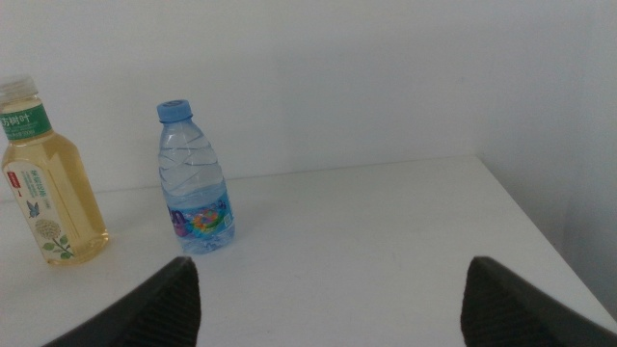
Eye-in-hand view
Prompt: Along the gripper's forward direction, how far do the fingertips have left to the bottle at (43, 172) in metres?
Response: 0.316 metres

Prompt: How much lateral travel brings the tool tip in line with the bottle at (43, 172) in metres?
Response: Left by 0.276 metres

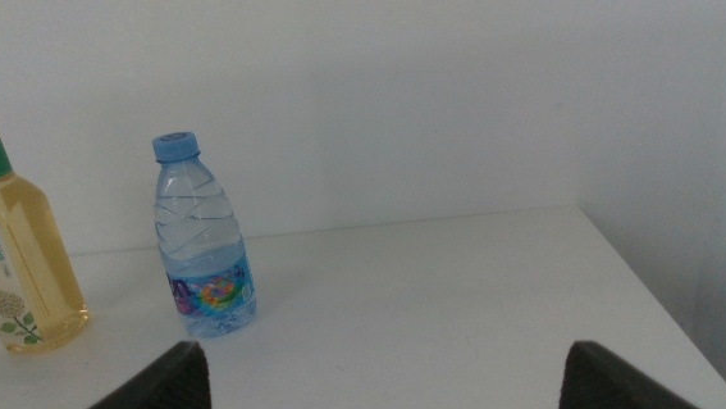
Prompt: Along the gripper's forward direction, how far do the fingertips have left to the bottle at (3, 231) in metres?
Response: 0.315 metres

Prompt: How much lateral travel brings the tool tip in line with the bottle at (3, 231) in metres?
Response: Left by 0.276 metres

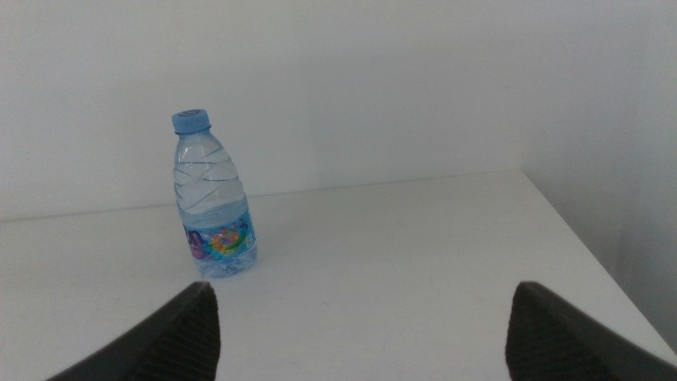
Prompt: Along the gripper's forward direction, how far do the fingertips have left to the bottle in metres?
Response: 0.314 metres

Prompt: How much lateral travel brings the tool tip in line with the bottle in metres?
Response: Left by 0.125 metres

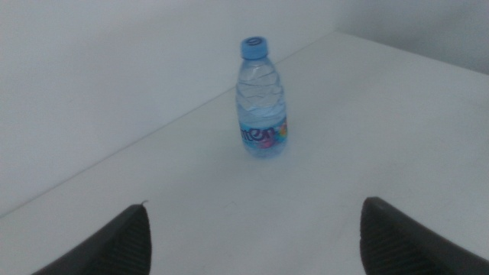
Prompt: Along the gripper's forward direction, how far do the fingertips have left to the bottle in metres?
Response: 0.310 metres

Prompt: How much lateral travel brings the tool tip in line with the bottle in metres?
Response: Right by 0.016 metres

